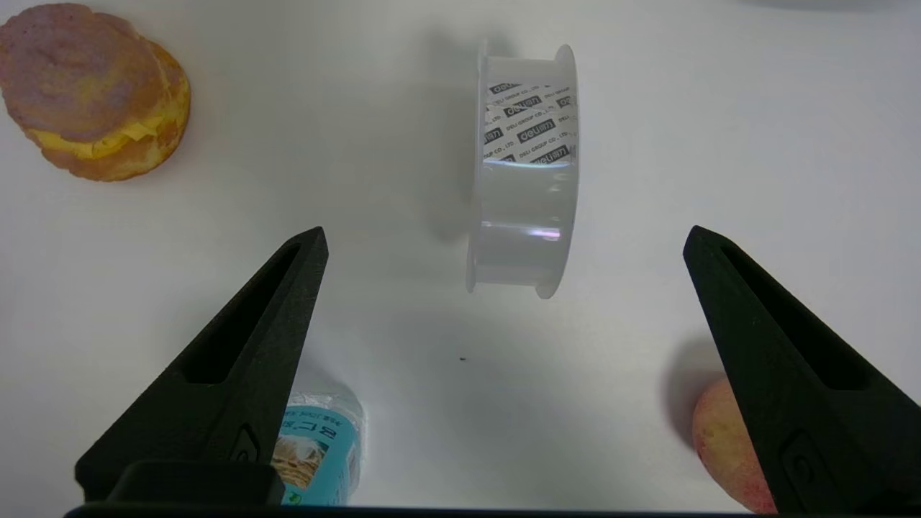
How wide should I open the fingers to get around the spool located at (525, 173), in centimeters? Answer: 3 centimetres
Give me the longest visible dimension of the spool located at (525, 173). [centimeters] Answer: 8 centimetres
